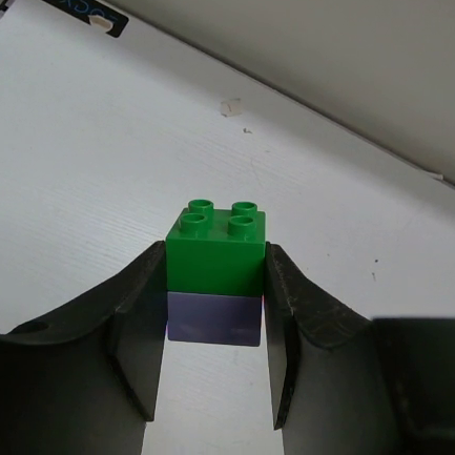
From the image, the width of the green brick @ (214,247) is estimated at three centimetres.
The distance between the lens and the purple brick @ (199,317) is fourteen centimetres.
